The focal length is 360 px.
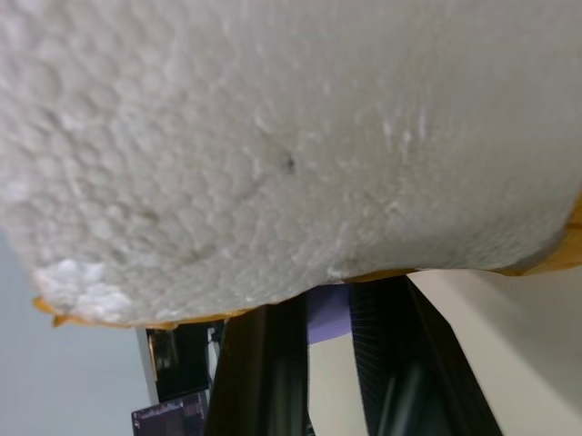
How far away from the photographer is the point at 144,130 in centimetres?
4.5

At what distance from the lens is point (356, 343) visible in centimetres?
7.3

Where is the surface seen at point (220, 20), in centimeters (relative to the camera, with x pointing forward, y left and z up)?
(4.0, 0.8, 2.3)

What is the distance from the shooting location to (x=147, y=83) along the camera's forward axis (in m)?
0.042

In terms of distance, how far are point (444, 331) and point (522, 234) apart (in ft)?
0.073

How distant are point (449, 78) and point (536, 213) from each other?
29 mm

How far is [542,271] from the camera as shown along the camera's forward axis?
0.070 meters

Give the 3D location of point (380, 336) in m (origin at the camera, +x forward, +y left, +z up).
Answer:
(0.065, -0.016, -0.021)

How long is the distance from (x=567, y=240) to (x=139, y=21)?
77mm

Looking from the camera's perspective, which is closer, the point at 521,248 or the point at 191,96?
the point at 191,96

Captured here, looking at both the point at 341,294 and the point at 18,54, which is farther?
the point at 341,294

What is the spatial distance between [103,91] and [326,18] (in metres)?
0.028

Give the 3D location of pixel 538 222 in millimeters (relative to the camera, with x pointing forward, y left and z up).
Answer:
(61, -43, 0)

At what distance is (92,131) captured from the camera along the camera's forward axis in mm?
43

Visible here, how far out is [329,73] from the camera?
1.81 inches

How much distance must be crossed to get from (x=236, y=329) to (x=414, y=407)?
33 mm

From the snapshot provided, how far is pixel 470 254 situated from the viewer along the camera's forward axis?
64 mm

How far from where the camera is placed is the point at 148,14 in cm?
3.9

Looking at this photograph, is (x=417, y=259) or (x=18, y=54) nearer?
(x=18, y=54)

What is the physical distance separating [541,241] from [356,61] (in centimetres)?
4.9

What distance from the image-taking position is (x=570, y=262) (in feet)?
0.221
